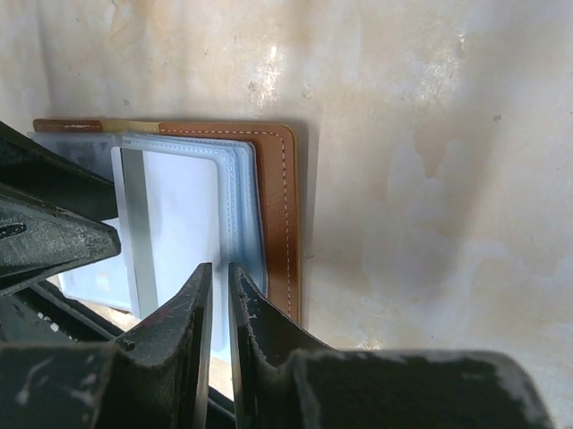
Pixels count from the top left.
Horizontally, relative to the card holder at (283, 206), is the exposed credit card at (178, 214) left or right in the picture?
Left.
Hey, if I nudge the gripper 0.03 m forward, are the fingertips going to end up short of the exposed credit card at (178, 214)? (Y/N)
N.
